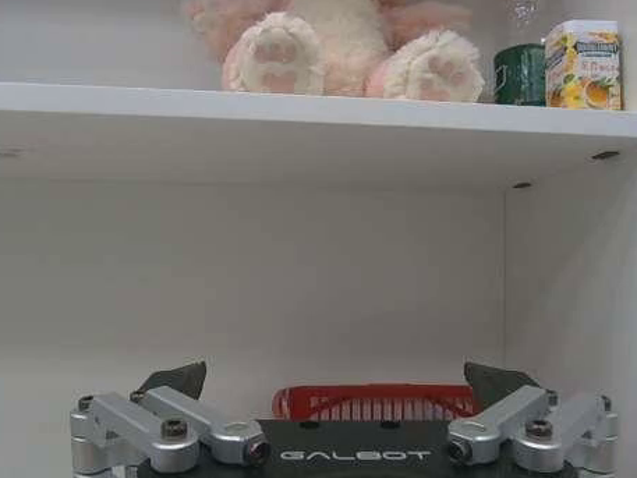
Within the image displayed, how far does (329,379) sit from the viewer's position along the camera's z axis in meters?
0.573

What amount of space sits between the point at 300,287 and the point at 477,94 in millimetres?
274

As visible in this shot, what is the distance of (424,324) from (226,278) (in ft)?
0.710

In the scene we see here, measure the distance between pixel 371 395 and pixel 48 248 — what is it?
1.199ft

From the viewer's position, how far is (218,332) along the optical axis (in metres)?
0.565

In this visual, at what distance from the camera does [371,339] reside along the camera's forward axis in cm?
58.1

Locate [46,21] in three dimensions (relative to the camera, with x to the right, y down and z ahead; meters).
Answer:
(-0.287, -0.230, 0.572)

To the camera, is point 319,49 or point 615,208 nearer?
point 319,49

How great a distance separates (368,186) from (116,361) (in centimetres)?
31.5

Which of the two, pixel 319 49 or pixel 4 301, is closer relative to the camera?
pixel 319 49

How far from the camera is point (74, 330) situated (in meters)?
0.551

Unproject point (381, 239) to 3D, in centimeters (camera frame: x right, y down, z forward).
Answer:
(6.7, 0.0, 59.0)

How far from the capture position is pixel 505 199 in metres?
0.608

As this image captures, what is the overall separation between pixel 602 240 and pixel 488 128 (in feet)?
0.497

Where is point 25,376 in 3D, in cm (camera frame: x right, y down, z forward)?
(-29.6, 14.0, 54.3)

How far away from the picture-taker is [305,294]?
57.7 cm

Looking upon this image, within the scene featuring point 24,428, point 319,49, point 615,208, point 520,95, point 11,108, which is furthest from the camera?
point 24,428

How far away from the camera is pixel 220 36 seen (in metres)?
0.462

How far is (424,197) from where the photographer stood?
23.59 inches

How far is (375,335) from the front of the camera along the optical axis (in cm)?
58.1

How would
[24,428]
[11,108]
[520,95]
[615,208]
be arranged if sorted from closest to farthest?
[11,108], [615,208], [520,95], [24,428]

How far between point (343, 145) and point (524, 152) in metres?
0.141

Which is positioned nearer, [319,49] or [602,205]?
[319,49]
